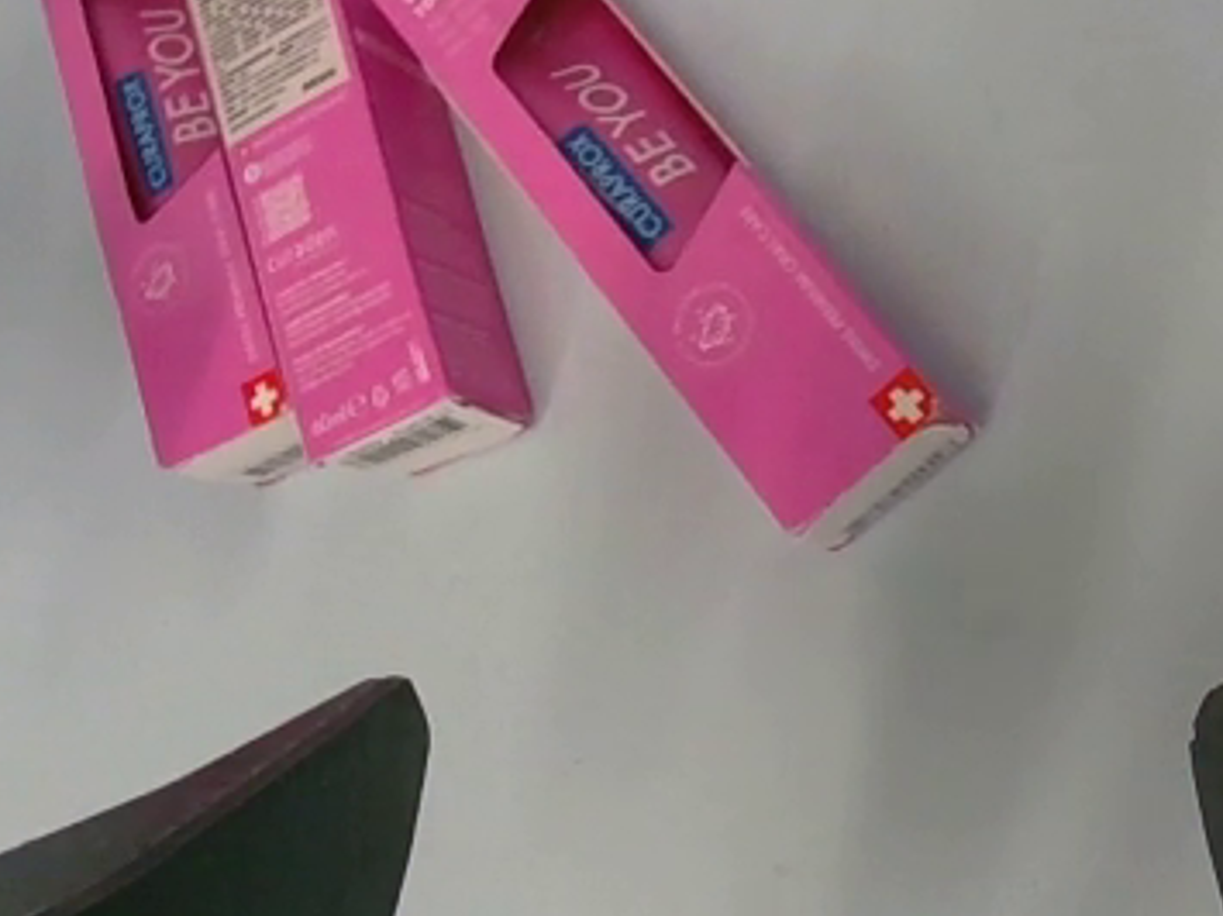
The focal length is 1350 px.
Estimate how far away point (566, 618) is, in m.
0.292
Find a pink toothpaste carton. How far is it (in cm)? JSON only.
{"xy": [129, 56], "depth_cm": 30.6}
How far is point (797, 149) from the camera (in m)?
0.282
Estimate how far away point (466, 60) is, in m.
0.270
